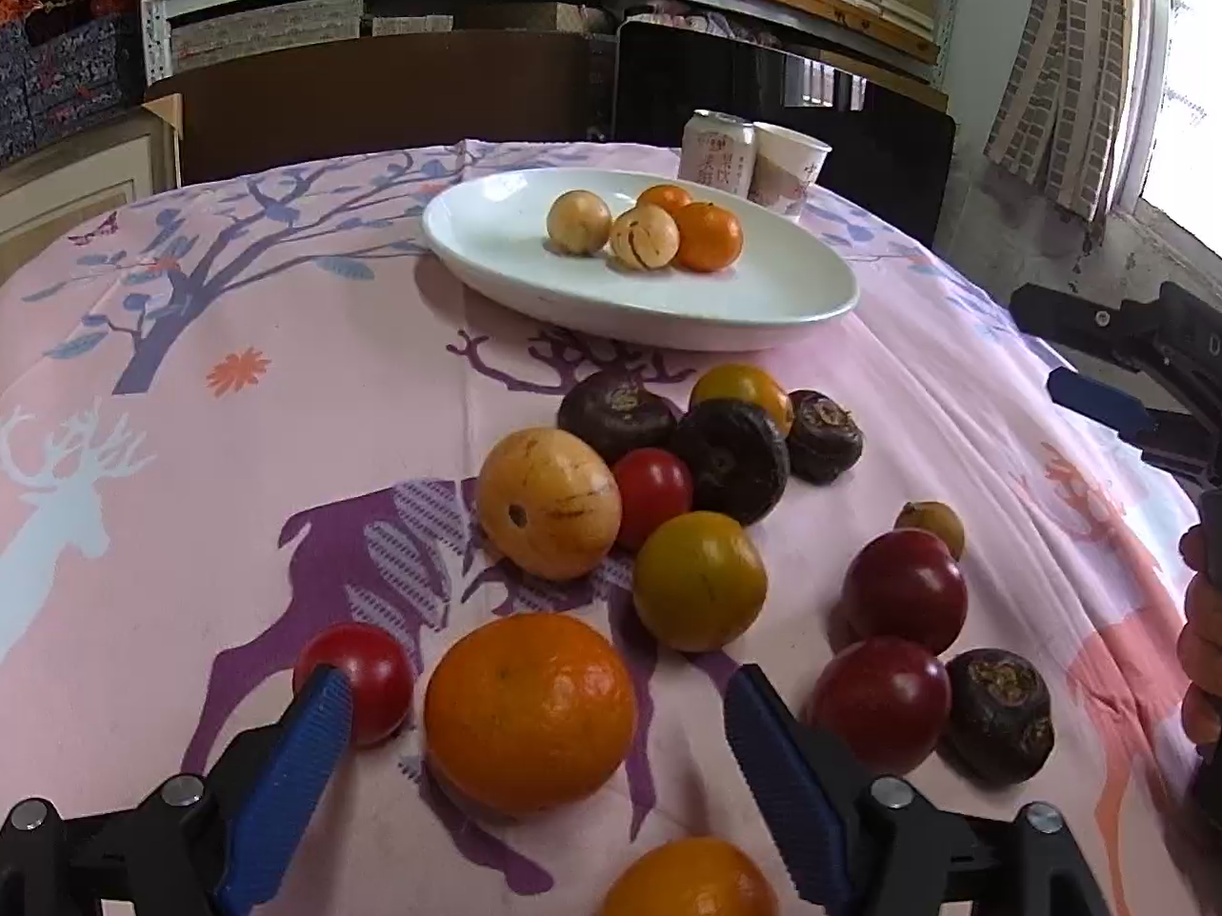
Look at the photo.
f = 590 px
the big orange @ 529,711 est. width = 45 mm
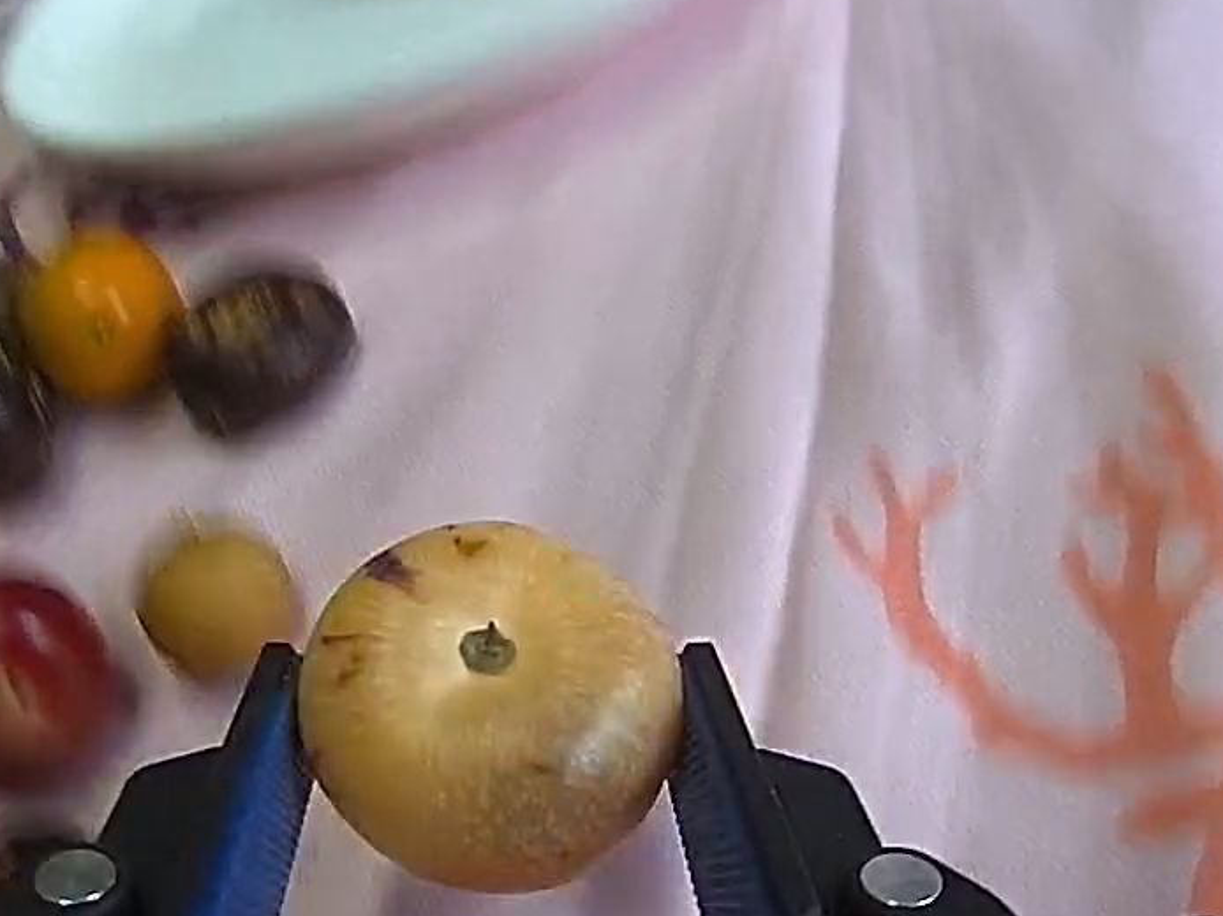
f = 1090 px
the tan pear @ 490,703 est. width = 39 mm
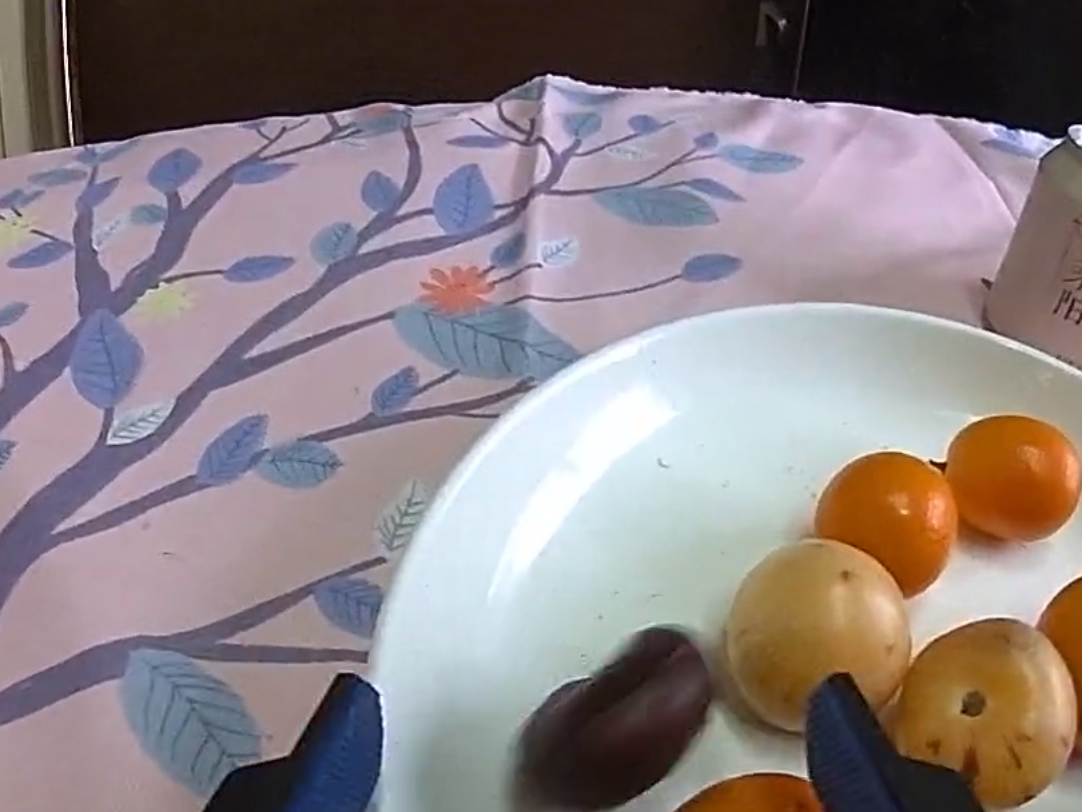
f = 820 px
the dark brown fruit @ 615,719 est. width = 24 mm
